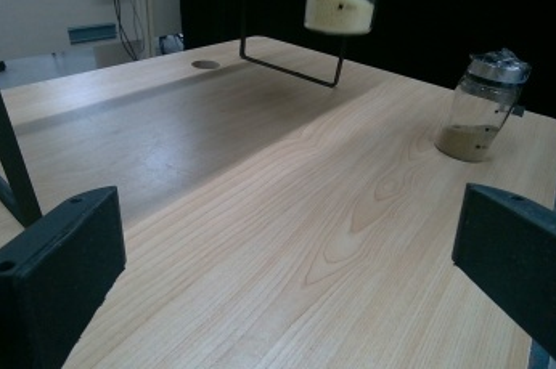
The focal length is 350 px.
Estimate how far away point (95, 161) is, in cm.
37.7
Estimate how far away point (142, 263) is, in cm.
26.4
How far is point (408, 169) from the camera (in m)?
0.410
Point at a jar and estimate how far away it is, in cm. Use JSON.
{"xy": [484, 105], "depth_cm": 40.0}
